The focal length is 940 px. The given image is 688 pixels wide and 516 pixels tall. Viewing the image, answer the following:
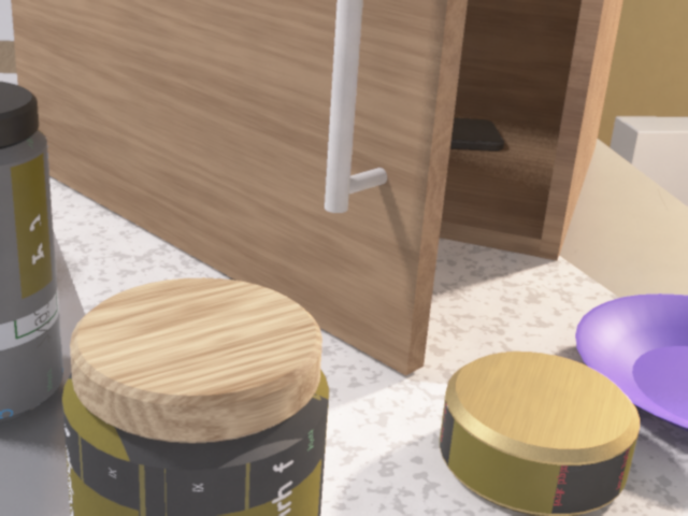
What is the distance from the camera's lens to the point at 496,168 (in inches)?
29.91

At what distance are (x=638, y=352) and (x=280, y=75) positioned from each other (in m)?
0.246

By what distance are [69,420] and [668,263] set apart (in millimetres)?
484

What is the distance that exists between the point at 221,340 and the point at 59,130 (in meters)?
0.455

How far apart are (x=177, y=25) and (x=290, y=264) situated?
0.507ft

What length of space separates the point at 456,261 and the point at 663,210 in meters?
0.214

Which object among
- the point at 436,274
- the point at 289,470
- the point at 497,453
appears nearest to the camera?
the point at 289,470

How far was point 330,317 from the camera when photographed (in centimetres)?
51.5

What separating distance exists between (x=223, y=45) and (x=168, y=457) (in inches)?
12.61

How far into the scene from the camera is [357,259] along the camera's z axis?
19.20 inches

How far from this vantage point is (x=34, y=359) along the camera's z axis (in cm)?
42.6

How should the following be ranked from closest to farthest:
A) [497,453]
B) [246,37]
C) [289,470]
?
[289,470], [497,453], [246,37]

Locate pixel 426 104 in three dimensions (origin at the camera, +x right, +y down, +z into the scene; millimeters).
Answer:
(37, -70, 428)

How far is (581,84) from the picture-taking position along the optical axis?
584mm

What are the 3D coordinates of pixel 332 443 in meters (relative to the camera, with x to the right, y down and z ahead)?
(-0.005, 0.085, 0.433)

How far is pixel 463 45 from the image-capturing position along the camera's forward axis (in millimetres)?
874

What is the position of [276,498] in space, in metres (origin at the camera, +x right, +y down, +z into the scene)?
(-0.019, 0.068, 0.265)

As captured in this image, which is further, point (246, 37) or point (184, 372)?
point (246, 37)

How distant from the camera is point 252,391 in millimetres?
250

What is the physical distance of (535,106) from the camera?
34.39 inches

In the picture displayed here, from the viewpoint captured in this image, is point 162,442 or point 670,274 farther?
point 670,274

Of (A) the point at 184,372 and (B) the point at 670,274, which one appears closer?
(A) the point at 184,372

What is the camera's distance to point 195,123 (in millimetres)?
558
